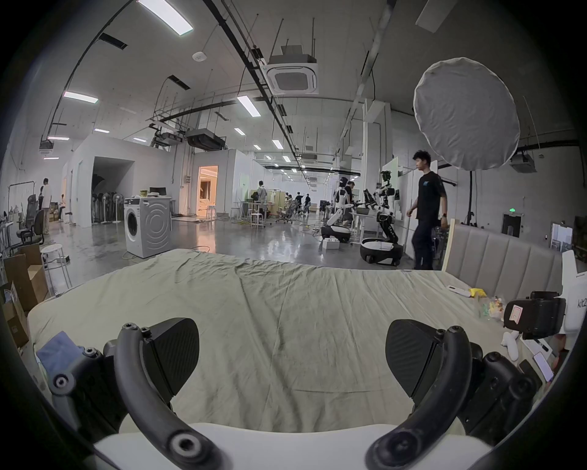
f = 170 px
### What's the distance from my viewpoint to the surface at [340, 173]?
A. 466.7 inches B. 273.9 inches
B.

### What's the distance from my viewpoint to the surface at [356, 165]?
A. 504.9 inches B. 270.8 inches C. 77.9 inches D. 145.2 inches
B.

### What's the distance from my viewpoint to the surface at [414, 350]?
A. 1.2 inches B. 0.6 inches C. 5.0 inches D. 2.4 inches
D.

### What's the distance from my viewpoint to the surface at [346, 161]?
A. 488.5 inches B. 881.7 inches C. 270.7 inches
C.

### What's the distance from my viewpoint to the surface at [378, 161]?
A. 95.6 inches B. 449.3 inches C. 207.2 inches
C.

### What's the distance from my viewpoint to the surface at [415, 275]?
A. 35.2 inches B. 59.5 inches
A.

